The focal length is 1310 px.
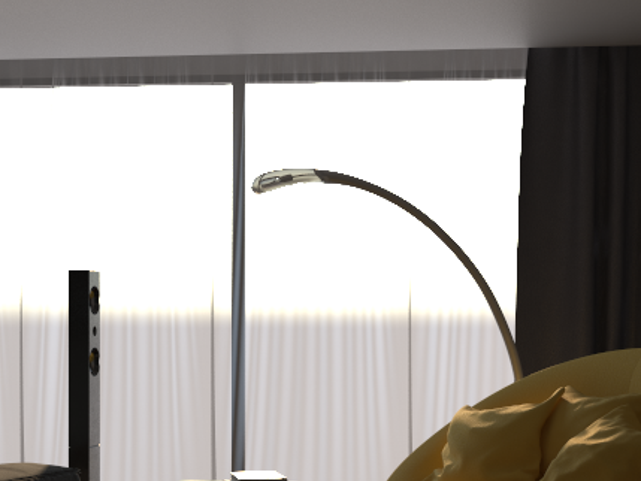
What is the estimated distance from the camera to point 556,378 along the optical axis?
5.64 metres

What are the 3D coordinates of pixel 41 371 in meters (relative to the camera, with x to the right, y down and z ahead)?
(-1.57, 0.74, 7.39)

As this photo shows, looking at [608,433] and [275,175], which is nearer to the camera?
[608,433]

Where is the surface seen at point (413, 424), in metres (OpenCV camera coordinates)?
(0.51, 1.01, 7.13)

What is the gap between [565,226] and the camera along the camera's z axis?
678 centimetres

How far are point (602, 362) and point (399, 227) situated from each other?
1.96 meters

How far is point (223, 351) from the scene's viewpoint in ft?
23.9

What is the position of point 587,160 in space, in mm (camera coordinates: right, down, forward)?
(1360, -402, 6711)

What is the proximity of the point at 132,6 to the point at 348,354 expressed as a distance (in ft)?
7.64

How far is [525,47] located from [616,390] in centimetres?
207

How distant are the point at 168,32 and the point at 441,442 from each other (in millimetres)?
2369

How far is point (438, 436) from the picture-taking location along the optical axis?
5.71 meters

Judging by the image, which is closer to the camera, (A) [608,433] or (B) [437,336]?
(A) [608,433]

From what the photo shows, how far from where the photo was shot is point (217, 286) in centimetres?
730

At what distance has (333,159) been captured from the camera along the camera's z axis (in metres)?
7.25

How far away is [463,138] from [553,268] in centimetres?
92

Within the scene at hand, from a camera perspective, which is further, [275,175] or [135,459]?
[135,459]

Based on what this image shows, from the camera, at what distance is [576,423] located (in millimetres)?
5073

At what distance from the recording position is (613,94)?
675 centimetres

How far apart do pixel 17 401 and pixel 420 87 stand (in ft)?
9.37

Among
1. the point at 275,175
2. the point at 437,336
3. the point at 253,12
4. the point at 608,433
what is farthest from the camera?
the point at 437,336

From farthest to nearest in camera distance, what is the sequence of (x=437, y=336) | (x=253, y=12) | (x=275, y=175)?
(x=437, y=336) > (x=253, y=12) > (x=275, y=175)

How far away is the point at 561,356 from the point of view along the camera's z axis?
6720 mm
